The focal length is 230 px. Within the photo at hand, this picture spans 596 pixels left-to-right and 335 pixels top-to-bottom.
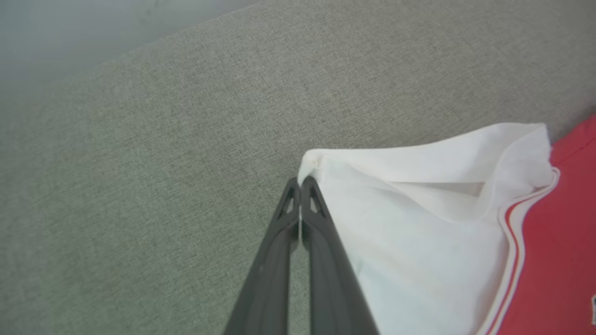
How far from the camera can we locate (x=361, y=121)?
0.488ft

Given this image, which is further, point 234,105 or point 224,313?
point 234,105

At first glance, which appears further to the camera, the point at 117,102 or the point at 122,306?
the point at 117,102

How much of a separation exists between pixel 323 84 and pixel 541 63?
0.586ft

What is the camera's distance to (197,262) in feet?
0.399

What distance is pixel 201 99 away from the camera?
0.483 ft

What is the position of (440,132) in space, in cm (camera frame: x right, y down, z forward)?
(9.6, -3.0, 14.9)

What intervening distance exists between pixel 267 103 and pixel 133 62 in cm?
10.1

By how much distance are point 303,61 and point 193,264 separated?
148 mm

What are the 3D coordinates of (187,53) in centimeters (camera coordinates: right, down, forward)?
(-7.8, -8.9, 15.9)

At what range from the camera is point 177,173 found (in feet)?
0.438

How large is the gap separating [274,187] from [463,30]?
0.633 ft

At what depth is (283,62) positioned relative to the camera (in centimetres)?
15.8

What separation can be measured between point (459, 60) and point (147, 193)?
232mm

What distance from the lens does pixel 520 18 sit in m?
0.178

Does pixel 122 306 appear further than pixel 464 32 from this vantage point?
No

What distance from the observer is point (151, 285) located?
11.7 centimetres

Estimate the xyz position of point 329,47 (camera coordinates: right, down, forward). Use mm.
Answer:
(24, -96, 163)

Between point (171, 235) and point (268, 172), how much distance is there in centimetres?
6.4

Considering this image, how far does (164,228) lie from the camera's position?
12.5 cm

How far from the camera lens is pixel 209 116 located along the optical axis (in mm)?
144
